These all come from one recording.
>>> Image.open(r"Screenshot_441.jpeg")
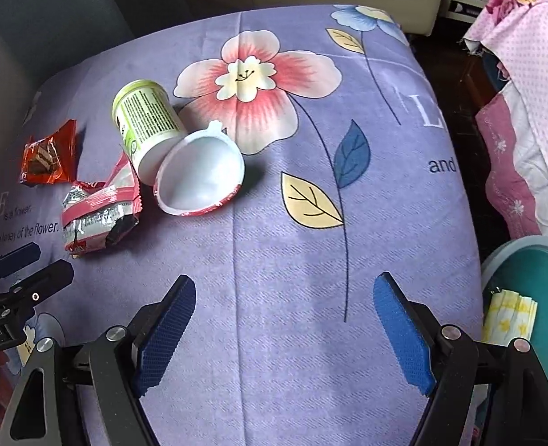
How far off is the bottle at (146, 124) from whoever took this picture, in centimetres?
17.5
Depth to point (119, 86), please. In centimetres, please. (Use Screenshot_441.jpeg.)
27.2
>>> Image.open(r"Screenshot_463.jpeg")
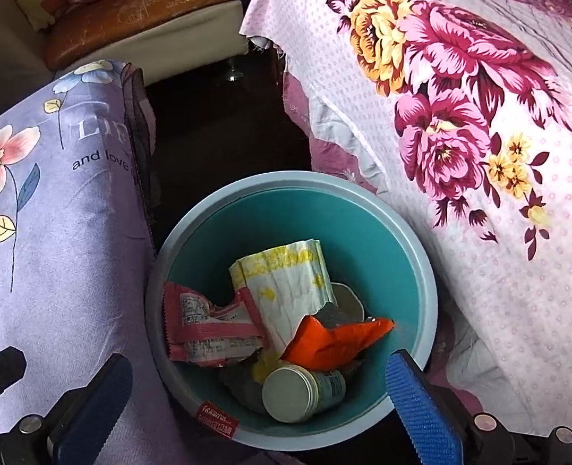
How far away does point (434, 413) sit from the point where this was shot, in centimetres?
7.2
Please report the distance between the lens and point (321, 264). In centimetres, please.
33.0
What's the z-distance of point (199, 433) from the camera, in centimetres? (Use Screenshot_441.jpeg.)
14.8
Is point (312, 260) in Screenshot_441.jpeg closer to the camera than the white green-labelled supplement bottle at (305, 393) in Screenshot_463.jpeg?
Yes.
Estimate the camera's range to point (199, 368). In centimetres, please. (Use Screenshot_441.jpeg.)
16.5
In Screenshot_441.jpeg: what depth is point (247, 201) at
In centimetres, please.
19.7
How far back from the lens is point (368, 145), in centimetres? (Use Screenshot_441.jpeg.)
19.7
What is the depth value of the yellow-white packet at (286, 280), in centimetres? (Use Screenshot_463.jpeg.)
32.1
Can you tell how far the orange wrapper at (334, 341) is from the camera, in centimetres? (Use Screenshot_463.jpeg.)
27.5
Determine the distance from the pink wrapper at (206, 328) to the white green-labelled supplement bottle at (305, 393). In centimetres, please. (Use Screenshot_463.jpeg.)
10.3
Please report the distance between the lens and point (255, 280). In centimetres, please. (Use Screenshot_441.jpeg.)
17.9
